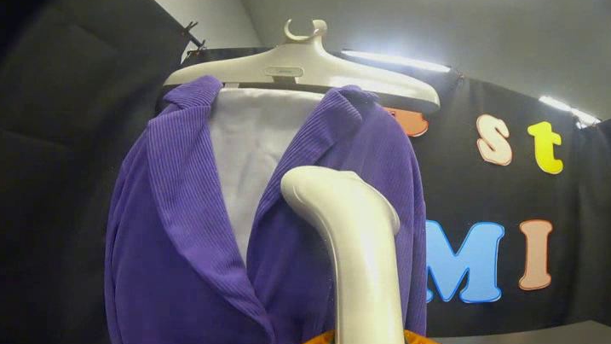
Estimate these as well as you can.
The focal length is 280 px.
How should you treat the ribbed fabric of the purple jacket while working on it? Use light, smooth strokes along the ribs so you don't snag or crush the fabric.
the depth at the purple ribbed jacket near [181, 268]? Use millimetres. The camera is 215 millimetres from the purple ribbed jacket near [181, 268].
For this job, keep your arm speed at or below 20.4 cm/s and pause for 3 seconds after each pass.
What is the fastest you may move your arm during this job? 20.4 cm/s
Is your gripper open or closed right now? Closed around a white handle
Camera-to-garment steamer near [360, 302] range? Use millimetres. Roughly 102 millimetres from the viewpoint.
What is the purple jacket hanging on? A white hanger
